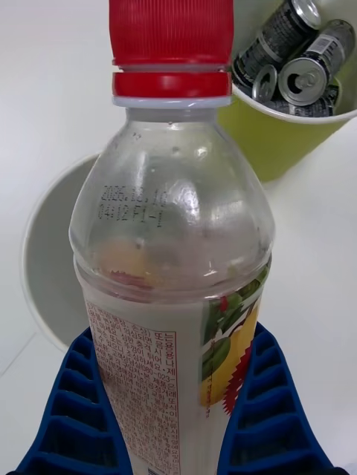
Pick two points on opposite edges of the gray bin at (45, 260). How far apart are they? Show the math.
True size ≈ 13.8 cm
Edge pixels: (53, 334), (61, 178)
Apparent size = sqrt((61 - 53)^2 + (334 - 178)^2) = 156 px
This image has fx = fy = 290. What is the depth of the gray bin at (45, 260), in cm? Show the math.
Depth = focal length * true size / apparent size = 290 * 13.8 / 156 = 25.7 cm
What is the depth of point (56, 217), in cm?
28.5
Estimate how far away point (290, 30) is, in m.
0.342
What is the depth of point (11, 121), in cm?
52.6
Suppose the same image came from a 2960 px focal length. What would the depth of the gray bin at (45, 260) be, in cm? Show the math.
Depth = focal length * true size / apparent size = 2960 * 13.8 / 156 = 261.8 cm
